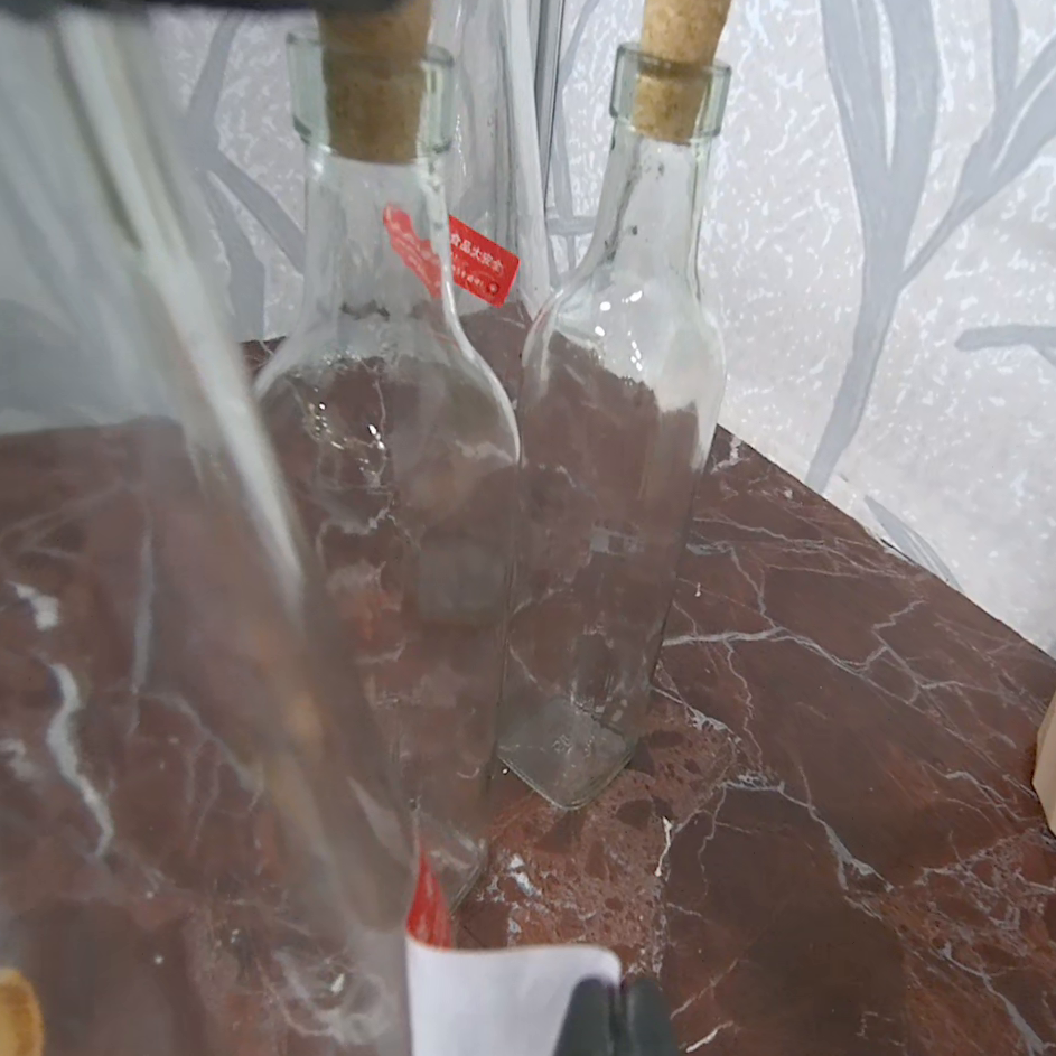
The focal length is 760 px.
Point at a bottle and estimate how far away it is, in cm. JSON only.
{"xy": [624, 357], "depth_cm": 22.0}
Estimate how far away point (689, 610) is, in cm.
43.9
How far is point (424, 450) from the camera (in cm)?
17.1
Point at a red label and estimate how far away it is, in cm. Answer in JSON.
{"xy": [482, 263], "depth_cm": 29.8}
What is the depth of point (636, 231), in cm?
20.8
